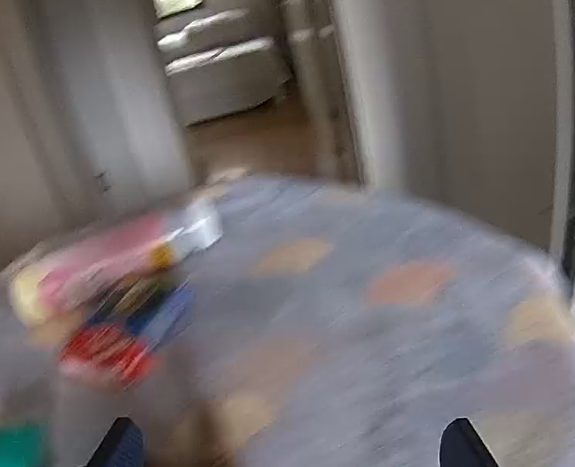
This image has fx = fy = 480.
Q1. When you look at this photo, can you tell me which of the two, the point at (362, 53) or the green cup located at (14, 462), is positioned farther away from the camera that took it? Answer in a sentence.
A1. Depth comparison of the point at (362, 53) and the green cup located at (14, 462): the farther is the point at (362, 53).

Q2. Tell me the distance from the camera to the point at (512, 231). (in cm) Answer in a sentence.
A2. In this image, the depth of the point at (512, 231) is roughly 76.5 centimeters.

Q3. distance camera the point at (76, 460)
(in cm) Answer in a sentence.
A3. The point at (76, 460) lies at roughly 23.2 centimeters from the camera.

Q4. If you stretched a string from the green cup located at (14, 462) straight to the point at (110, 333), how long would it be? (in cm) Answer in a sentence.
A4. The direct distance between the green cup located at (14, 462) and the point at (110, 333) works out to 10.8 centimeters.

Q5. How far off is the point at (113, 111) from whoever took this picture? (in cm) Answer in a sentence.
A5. The camera sees the point at (113, 111) at a depth of 219.1 centimeters.

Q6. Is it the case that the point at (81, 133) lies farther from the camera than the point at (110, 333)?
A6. yes

